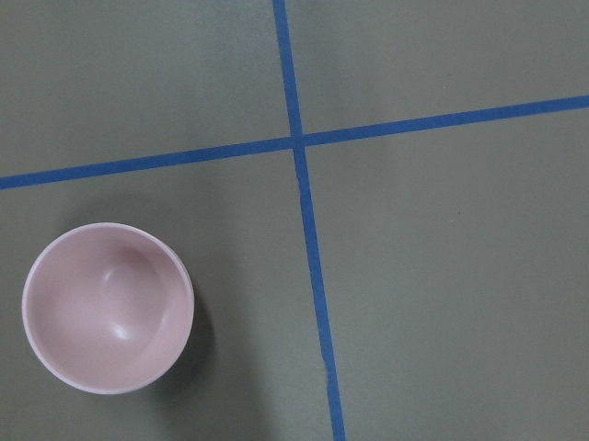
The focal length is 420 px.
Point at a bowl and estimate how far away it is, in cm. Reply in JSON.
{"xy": [109, 296], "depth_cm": 35.0}
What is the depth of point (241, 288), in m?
0.359
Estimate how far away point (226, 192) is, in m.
0.358
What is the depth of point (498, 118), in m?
0.358
